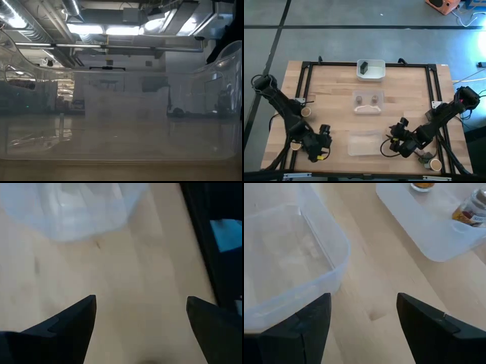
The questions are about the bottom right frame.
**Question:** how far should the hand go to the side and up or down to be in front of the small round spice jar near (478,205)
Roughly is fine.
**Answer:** Right: 16 centimeters / up: 6 centimeters

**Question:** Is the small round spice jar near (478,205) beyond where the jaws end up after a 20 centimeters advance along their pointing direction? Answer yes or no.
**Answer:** No

